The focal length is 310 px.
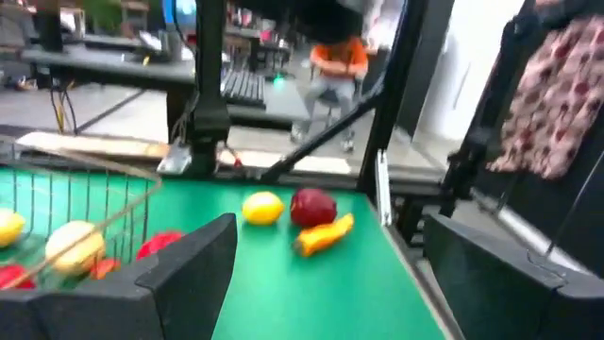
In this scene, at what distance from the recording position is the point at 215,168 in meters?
0.645

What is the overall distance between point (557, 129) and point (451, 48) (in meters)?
2.107

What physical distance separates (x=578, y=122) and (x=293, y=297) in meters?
2.630

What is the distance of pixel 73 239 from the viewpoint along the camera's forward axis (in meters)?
0.352

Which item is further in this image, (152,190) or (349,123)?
(349,123)

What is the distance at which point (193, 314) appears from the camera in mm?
74

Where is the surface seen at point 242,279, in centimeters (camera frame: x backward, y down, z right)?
(-41.4, 14.4, -8.5)

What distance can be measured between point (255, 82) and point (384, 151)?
72.8 centimetres

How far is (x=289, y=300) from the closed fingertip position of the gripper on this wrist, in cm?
32.1

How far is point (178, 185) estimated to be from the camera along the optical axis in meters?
0.604

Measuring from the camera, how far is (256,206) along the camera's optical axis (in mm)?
519

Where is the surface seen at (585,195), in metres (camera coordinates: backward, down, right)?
(-2.089, 0.151, 1.939)

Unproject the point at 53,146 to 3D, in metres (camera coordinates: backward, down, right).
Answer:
(-0.647, -0.056, -0.538)

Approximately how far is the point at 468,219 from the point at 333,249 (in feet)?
8.067

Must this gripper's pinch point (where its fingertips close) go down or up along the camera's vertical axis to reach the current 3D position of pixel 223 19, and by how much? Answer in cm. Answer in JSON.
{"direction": "up", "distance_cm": 27.5}

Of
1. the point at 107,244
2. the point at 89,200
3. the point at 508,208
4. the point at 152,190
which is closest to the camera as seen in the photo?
the point at 152,190

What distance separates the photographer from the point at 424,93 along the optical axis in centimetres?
391.9

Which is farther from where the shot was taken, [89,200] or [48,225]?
[89,200]

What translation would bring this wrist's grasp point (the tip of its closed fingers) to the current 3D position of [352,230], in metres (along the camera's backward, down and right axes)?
(-0.451, 0.087, 0.077)

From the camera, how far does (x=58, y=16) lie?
32.75 inches

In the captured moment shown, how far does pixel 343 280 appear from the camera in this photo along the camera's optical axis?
44.1 centimetres

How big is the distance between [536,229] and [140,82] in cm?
288.6

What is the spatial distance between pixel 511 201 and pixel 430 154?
1266 mm

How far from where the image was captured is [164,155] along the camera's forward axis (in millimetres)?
690

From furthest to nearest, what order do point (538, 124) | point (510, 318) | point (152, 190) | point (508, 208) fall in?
point (508, 208), point (538, 124), point (152, 190), point (510, 318)

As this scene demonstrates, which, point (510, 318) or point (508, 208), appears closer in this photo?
point (510, 318)

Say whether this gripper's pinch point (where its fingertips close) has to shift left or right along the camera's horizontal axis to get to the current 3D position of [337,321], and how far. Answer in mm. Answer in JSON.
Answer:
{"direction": "right", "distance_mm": 30}
